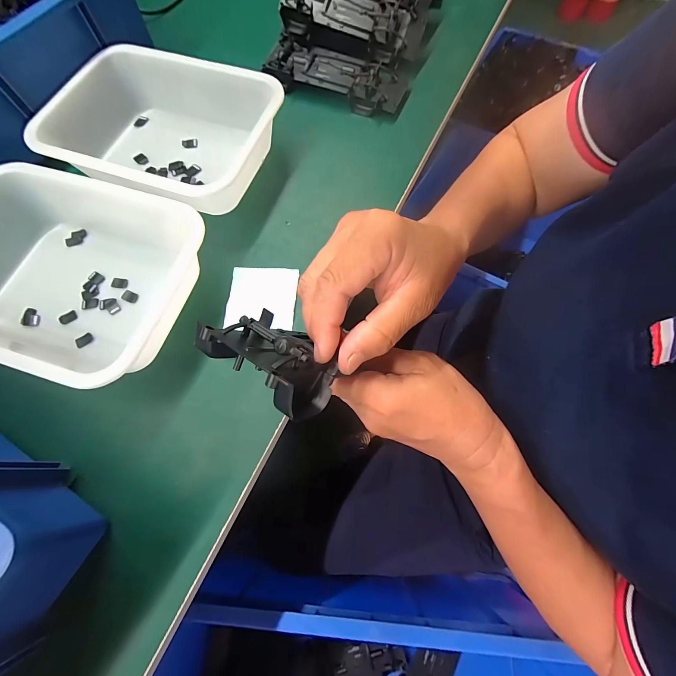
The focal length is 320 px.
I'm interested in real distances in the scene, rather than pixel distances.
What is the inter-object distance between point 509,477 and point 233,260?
0.319 metres

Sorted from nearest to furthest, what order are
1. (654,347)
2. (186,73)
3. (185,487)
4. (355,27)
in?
1. (654,347)
2. (185,487)
3. (186,73)
4. (355,27)

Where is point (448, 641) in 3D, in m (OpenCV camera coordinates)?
(0.125, 0.344, 0.361)

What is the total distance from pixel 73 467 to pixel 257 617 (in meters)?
0.271

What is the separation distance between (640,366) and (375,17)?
0.528 metres

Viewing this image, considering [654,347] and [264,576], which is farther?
[264,576]

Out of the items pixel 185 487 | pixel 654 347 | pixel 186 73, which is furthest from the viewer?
pixel 186 73

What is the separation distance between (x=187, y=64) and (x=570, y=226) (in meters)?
0.450

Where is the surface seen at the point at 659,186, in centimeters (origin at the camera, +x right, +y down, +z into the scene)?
(17.8, -8.4, 17.6)

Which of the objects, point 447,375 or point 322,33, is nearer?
point 447,375

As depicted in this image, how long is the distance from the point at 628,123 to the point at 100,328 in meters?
0.458

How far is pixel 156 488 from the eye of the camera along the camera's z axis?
0.277 m

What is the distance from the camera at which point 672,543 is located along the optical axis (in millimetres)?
162

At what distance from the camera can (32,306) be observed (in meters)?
0.334

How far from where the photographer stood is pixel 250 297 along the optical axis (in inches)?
13.35

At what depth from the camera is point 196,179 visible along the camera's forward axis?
0.393 meters

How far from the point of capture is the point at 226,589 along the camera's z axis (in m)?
0.426

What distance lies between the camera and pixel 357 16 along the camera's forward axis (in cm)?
43.1

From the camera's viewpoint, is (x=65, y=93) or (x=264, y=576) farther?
(x=264, y=576)

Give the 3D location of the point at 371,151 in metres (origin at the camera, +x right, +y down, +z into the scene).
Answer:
(0.044, -0.241, 0.413)

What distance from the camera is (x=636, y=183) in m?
0.190

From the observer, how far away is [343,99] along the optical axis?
1.396ft

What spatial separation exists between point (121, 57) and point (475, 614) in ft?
2.829
